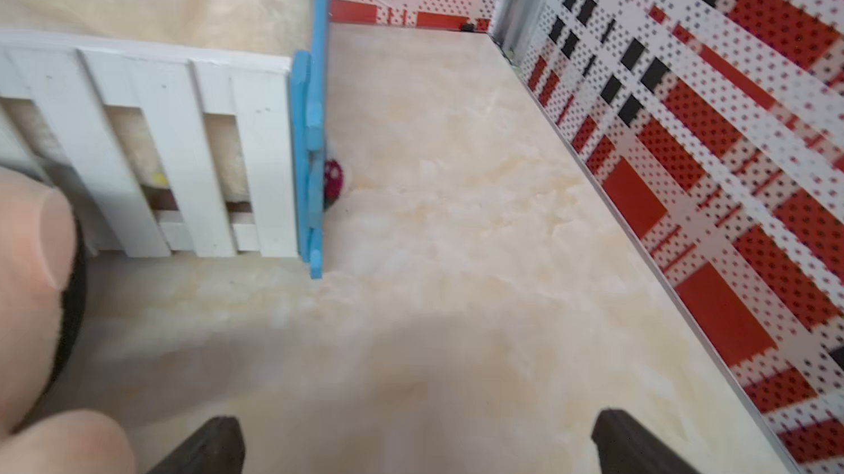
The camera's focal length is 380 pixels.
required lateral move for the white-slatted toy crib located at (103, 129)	left
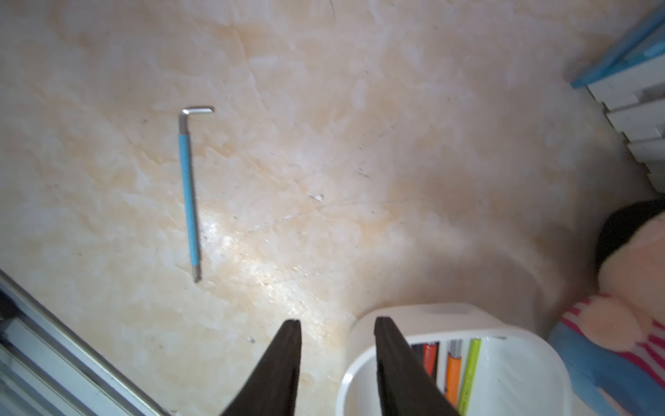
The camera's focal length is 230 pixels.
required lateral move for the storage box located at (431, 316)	right
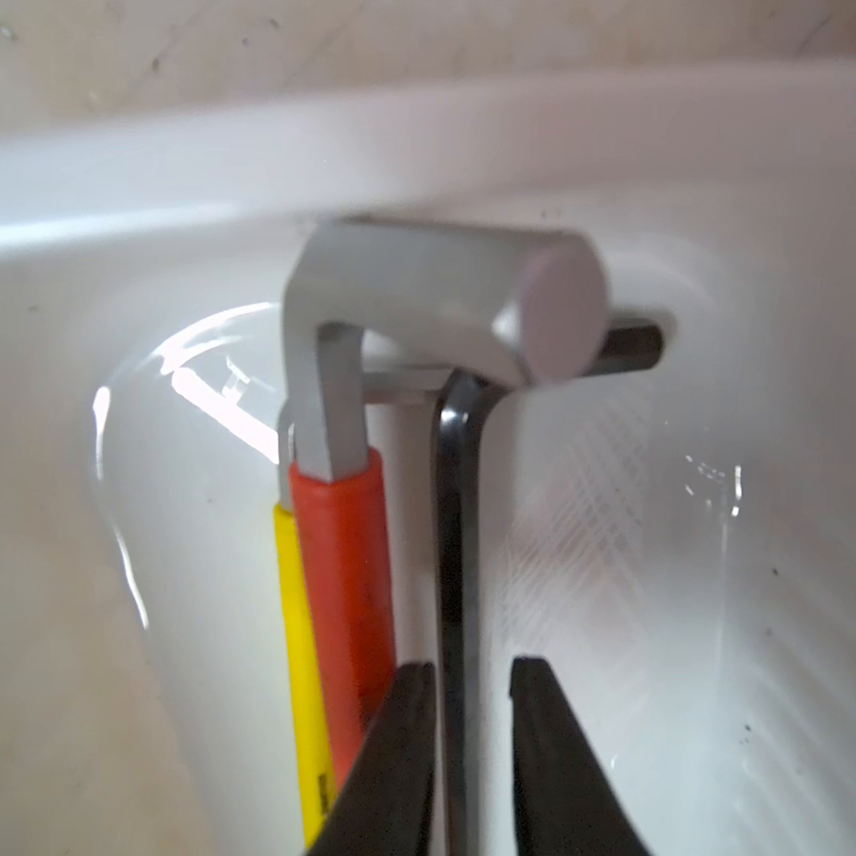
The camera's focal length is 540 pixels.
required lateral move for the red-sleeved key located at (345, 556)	left
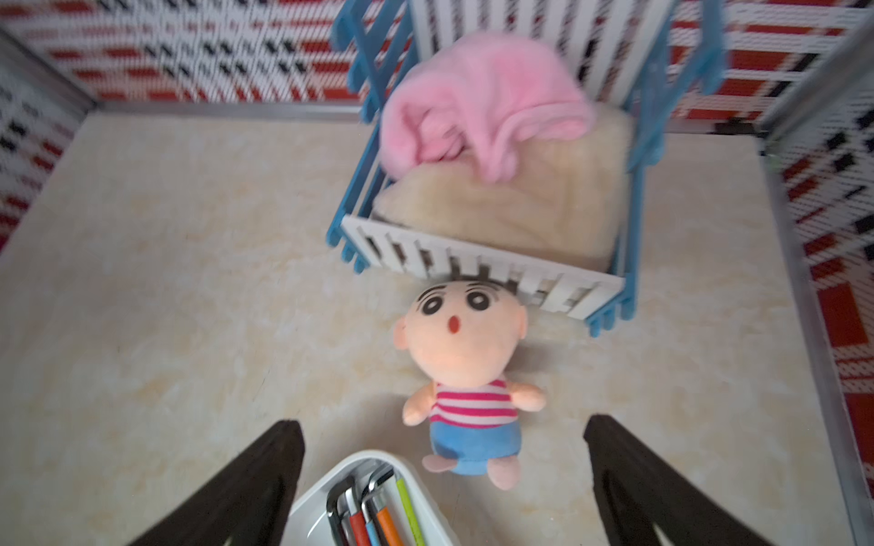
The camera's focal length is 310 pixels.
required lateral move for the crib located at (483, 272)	right
